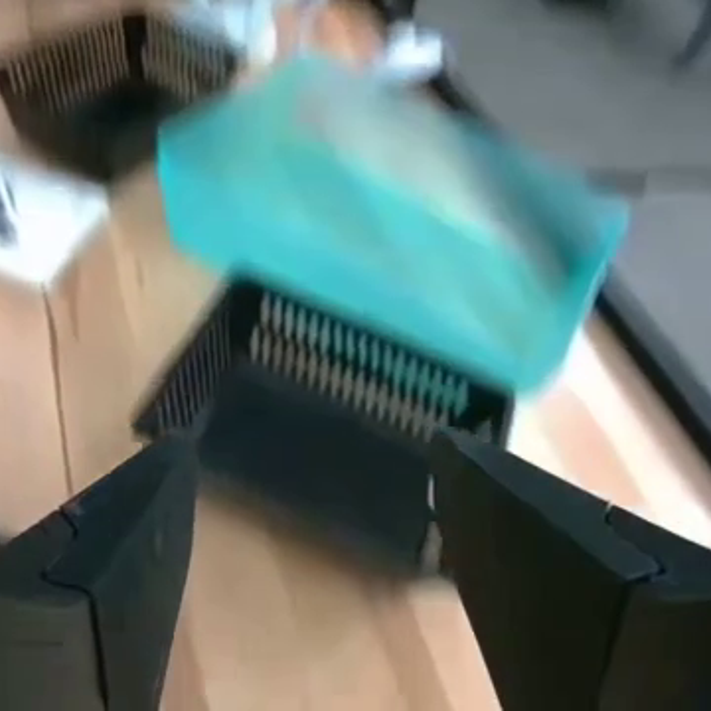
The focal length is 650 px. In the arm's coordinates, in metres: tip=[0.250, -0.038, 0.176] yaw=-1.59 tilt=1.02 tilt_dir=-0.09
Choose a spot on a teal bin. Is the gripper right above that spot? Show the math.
Teal bin: pixel (344, 194)
Where the gripper would land: (229, 687)
Error right in the picture: about 0.074 m
Error up in the picture: about 0.337 m
Picture right, in the arm's axes = (cos(yaw), sin(yaw)) = (cos(-1.59), sin(-1.59)) = (-0.019, -1.000)
Picture up, in the arm's axes = (-sin(yaw), cos(yaw)) = (1.000, -0.019)
Move = error right * picture right + error up * picture up = 0.074 * (-0.019, -1.000) + 0.337 * (1.000, -0.019) = (0.336, -0.080) m
New position = tip + move = (0.250, -0.038) + (0.336, -0.080) = (0.586, -0.118) m
Length of the move = sqrt(0.336^2 + (-0.080)^2) = 0.345 m
Lined up (within 0.02 m)? 0.345 >= 0.02, so no
